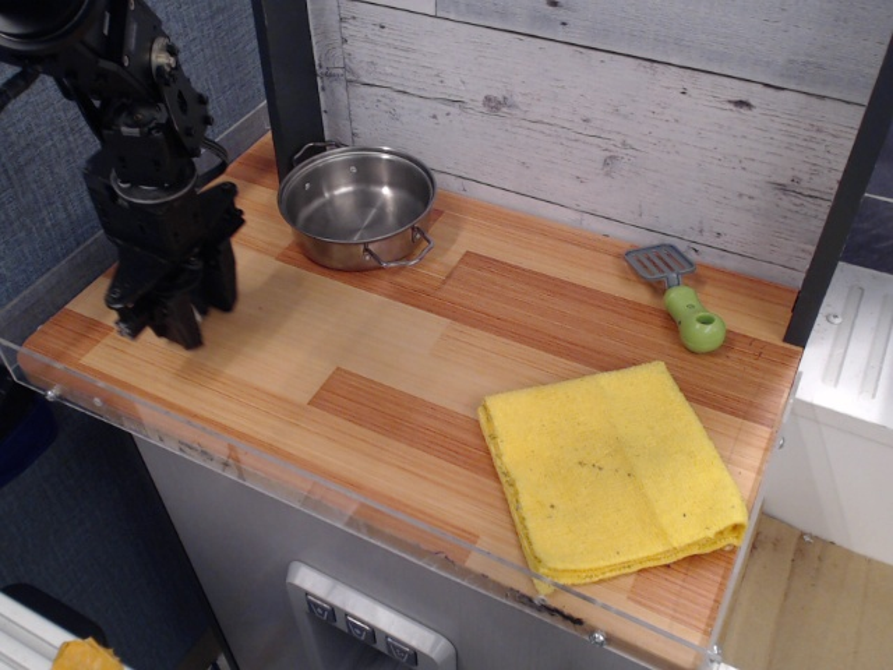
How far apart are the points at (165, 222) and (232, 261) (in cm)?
6.8
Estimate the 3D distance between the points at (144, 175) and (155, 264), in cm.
5.3
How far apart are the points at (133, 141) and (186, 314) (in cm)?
10.5
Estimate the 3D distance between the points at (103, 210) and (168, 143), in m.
0.066
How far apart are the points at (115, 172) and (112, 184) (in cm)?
0.7
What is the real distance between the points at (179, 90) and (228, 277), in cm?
13.1
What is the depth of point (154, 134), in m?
0.379
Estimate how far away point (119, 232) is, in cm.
43.8
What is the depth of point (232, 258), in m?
0.479
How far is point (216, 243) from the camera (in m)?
0.467
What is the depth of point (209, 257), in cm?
47.3
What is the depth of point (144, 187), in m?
0.404
